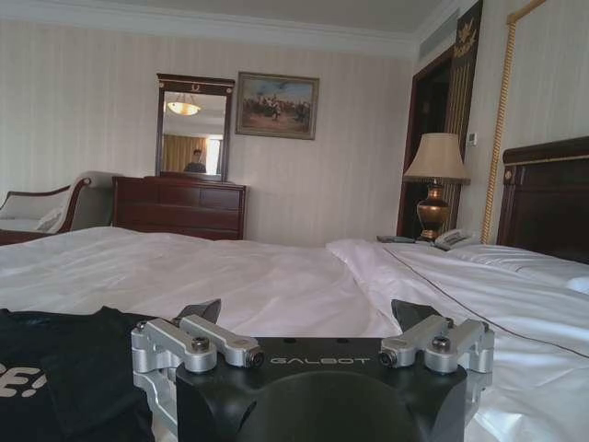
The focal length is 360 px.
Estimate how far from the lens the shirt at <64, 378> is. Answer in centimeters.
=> 46.3 centimeters
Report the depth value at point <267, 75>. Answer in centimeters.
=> 357.9 centimeters
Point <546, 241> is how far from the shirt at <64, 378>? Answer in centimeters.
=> 192.0 centimeters
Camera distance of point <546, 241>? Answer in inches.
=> 65.7 inches
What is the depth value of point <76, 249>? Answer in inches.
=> 48.4 inches
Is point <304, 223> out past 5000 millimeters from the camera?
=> no
